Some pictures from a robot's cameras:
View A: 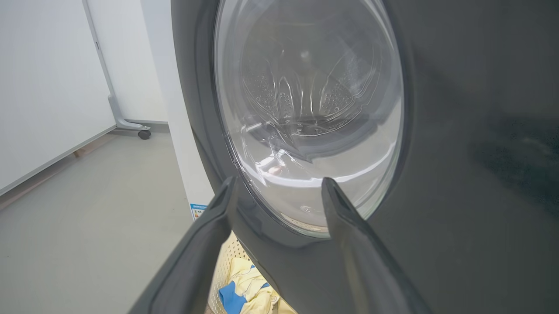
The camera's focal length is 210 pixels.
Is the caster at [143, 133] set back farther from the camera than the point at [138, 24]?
Yes
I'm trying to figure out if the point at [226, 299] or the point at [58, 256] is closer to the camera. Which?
The point at [226, 299]
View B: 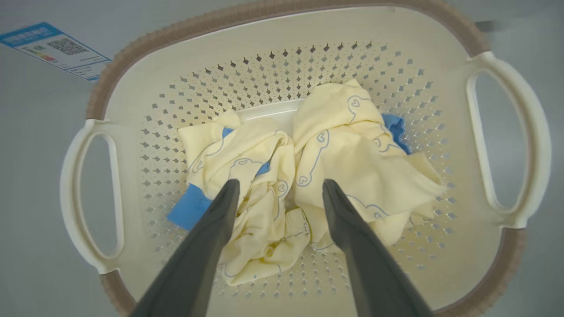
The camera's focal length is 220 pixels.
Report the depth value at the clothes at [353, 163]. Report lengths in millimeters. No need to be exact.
190 mm
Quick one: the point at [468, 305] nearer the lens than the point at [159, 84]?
Yes
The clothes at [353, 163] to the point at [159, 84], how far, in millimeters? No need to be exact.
182 mm
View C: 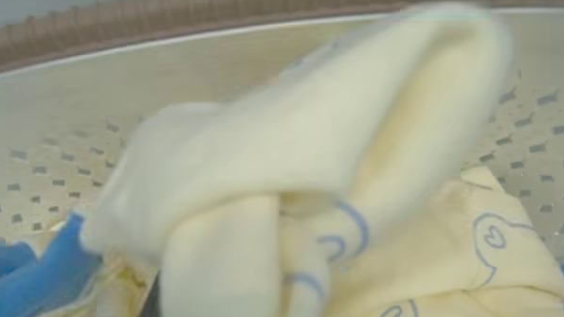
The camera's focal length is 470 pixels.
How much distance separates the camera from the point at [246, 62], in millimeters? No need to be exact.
136 mm
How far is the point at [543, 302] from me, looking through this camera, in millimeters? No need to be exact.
156 mm
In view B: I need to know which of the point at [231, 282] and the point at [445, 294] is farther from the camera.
The point at [231, 282]
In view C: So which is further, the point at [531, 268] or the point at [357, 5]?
The point at [531, 268]
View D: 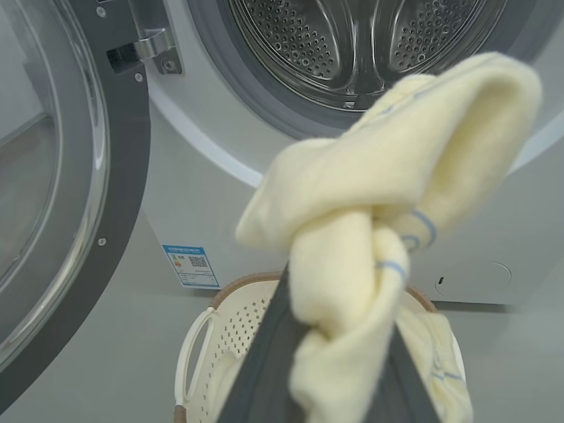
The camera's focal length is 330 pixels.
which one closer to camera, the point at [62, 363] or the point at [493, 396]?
The point at [493, 396]
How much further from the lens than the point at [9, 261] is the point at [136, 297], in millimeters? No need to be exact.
370 mm
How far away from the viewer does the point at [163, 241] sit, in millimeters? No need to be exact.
491 mm
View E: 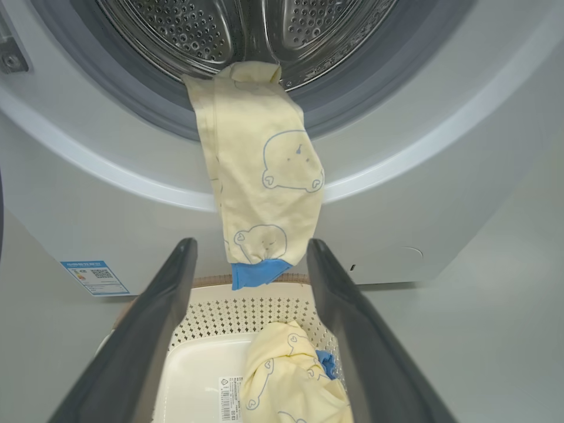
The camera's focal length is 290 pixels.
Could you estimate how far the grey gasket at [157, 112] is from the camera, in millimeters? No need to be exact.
232 mm
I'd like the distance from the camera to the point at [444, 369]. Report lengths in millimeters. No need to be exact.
426 mm
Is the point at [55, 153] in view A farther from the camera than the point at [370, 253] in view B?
Yes
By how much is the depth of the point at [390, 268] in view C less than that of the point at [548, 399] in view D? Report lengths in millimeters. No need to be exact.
234 mm
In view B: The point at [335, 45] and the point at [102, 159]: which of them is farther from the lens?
The point at [102, 159]
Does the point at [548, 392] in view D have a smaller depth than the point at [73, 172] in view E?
No
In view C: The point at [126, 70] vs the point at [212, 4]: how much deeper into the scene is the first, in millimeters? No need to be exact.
20 mm
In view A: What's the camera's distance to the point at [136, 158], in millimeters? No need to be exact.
985 mm
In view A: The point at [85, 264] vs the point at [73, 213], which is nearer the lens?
The point at [85, 264]
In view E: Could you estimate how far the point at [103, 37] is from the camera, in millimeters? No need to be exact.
192 mm
